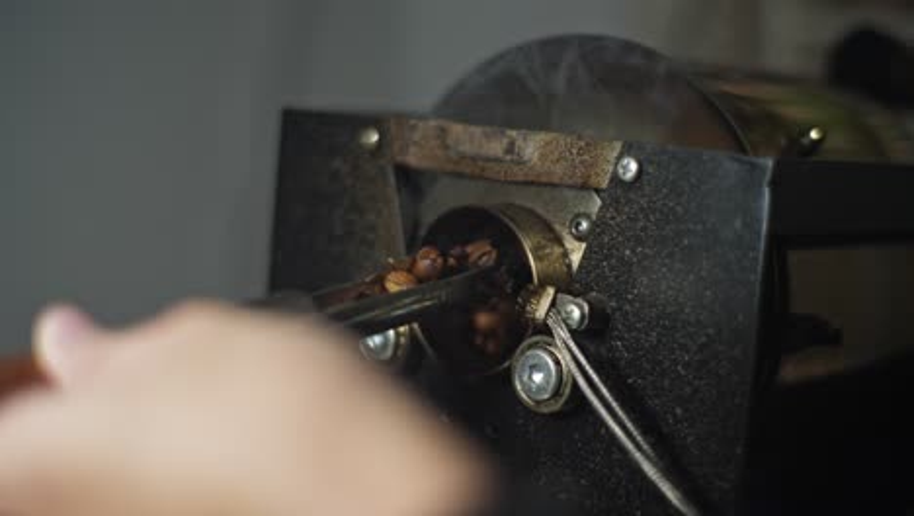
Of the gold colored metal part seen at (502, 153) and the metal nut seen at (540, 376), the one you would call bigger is the gold colored metal part.
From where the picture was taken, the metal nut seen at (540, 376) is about 60.3 cm away.
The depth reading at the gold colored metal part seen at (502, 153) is 63.9 cm.
